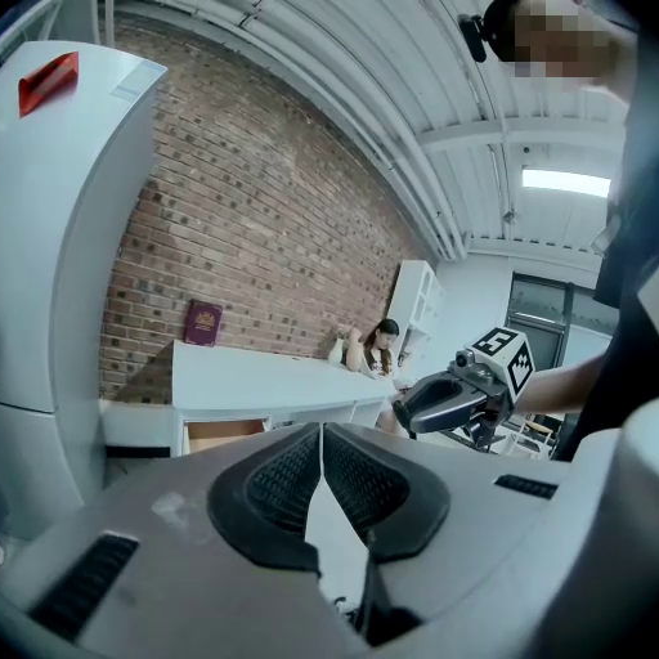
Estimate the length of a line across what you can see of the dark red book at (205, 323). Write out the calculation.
True size ≈ 15.5 cm
Opposite edges: (187, 320), (218, 326)
Size in the image = √((218 - 187)² + (326 - 320)²) = 32 px
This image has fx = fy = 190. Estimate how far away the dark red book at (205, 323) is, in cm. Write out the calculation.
Distance from the camera = focal length · true size / size in the image = 190 · 15.5 / 32 = 92.0 cm
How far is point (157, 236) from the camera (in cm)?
69.9
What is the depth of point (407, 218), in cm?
196.1
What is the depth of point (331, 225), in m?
1.317
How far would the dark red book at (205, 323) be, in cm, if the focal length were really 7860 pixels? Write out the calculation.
Distance from the camera = focal length · true size / size in the image = 7860 · 15.5 / 32 = 3807.2 cm
